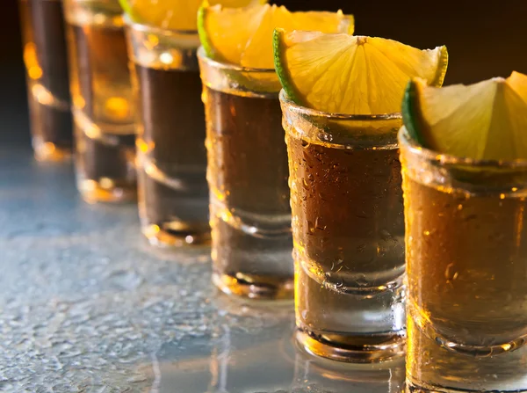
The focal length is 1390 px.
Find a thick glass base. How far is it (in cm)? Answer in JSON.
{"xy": [352, 346], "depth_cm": 41.8}
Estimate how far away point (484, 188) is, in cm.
35.1
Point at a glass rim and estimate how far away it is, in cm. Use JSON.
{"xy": [336, 114], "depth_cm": 38.6}
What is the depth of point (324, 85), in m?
0.389
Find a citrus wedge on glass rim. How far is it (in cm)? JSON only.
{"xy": [351, 71], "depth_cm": 39.0}
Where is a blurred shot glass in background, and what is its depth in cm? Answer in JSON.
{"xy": [248, 180], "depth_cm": 45.6}
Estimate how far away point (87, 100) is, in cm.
58.1
